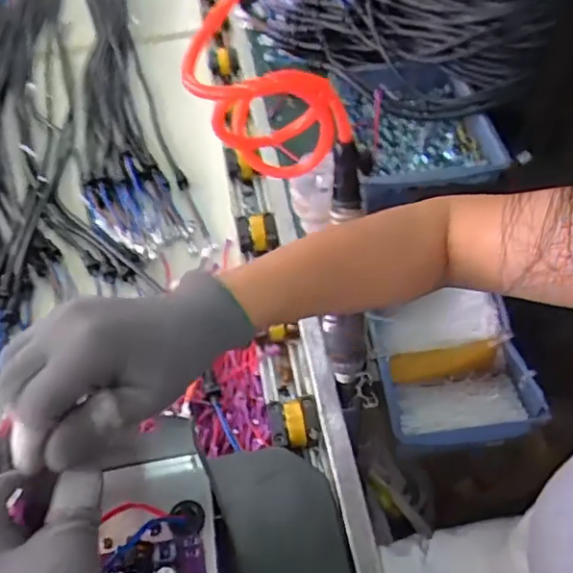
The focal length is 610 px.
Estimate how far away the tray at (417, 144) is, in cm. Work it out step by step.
Edge pixels: (361, 190), (510, 155)
Real span ≈ 19.4 cm
Span in pixels = √((510 - 361)² + (190 - 155)²) = 153 px
Distance from the camera = focal length · real span / span in pixels = 610 · 19.4 / 153 = 77.3 cm
